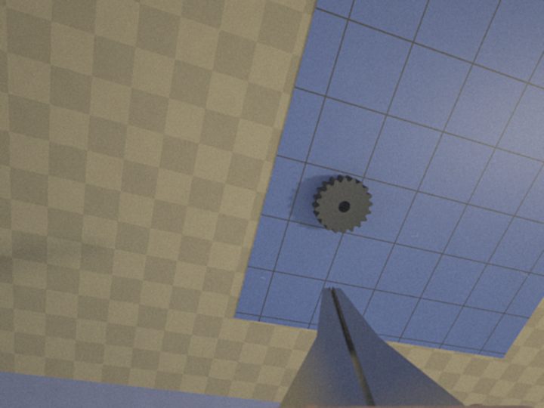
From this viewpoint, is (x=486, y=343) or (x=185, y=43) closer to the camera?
(x=185, y=43)

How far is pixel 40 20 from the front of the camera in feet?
0.45

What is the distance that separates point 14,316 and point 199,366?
5.79 inches

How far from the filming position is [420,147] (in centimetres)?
17.6

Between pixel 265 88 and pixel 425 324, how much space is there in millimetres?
239

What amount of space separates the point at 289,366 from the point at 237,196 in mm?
166

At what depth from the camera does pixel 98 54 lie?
0.14m

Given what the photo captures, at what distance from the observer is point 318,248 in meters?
0.19

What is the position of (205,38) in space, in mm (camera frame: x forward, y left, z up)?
(147, 39, 96)

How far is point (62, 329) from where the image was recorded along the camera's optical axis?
198mm

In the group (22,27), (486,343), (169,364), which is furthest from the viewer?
(486,343)

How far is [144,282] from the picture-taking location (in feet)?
0.63

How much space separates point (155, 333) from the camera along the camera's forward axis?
0.678ft

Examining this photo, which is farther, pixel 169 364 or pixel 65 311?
pixel 169 364

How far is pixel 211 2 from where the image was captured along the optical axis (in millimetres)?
142

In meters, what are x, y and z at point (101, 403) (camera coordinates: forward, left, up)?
(0.462, 0.311, -0.365)

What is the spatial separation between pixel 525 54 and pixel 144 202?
0.27m
